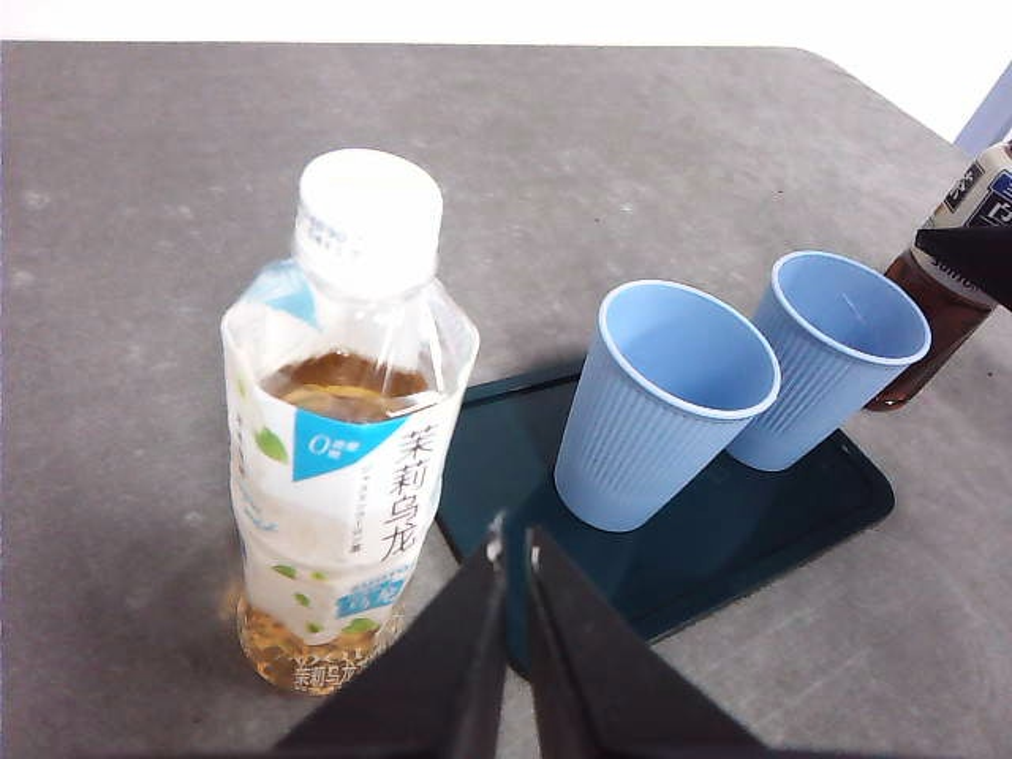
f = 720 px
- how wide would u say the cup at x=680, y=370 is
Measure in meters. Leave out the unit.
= 0.073
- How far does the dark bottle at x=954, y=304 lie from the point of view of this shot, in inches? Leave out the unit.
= 16.0
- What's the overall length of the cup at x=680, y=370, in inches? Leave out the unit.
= 4.7
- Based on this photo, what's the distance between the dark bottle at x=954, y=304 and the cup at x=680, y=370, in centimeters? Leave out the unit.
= 17.5
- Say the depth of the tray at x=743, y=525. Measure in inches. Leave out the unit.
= 15.5
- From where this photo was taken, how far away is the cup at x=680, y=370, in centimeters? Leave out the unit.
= 35.9
